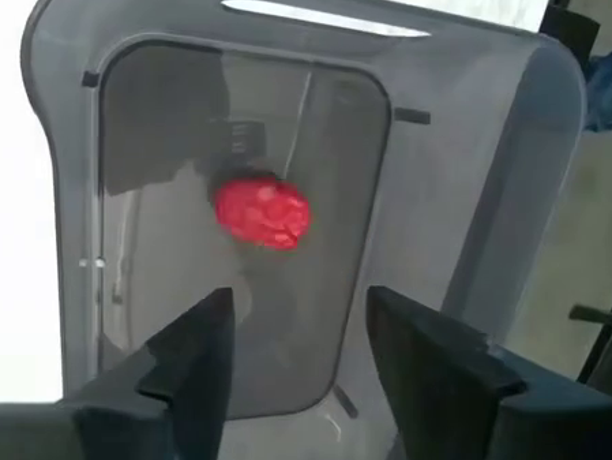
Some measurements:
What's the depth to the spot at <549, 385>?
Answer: roughly 63 millimeters
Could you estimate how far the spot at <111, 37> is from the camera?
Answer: roughly 147 millimeters
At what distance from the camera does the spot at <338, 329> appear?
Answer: roughly 226 millimeters
